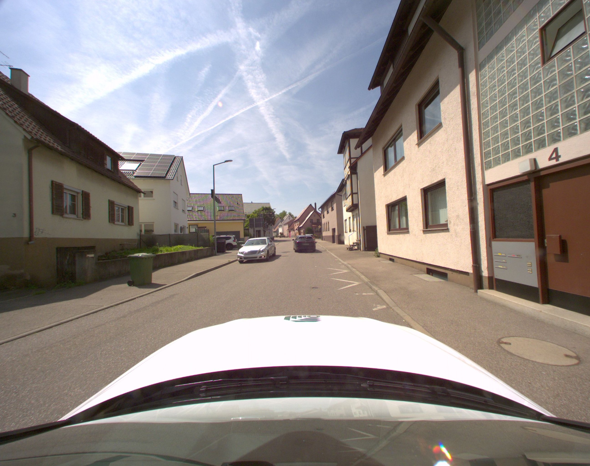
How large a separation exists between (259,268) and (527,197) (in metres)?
9.26

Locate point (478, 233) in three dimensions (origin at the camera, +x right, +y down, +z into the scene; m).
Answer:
(3.86, 0.04, 4.76)

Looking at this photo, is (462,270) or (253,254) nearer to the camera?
(462,270)

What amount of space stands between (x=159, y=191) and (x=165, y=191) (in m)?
0.44

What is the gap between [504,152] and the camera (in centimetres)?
405

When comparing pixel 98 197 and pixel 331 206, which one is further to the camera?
pixel 331 206

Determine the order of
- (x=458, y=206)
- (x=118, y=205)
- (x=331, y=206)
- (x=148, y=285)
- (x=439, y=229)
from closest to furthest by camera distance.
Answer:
(x=458, y=206) → (x=439, y=229) → (x=148, y=285) → (x=118, y=205) → (x=331, y=206)

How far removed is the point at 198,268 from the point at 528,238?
11.7 metres

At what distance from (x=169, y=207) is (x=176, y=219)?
2060 millimetres

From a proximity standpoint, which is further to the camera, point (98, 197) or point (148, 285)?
point (98, 197)

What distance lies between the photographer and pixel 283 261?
42.3 feet

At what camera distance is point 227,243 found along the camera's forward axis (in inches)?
950

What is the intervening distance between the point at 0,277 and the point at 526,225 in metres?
14.5

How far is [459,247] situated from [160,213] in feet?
70.2

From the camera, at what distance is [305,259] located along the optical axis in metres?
13.2

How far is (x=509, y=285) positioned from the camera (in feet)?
13.5

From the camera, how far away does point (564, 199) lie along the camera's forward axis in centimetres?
322

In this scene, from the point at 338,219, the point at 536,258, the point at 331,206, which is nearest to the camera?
the point at 536,258

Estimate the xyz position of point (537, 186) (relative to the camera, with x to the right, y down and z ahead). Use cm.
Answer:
(385, -73, 357)

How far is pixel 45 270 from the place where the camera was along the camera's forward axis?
8401 mm

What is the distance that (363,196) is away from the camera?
1673 cm

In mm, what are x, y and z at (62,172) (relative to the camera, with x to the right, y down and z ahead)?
(-10109, -2509, 9421)

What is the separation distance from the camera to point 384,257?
1147 cm
